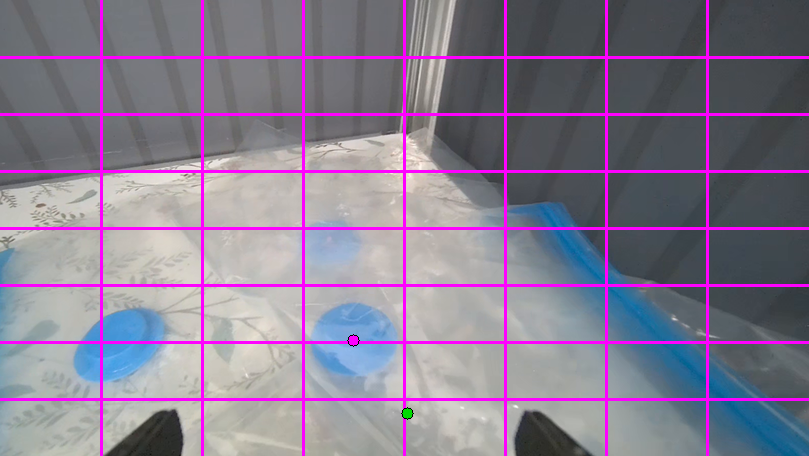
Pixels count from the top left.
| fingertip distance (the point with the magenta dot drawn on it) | 14.3 centimetres |
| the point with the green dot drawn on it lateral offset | right 3.2 centimetres |
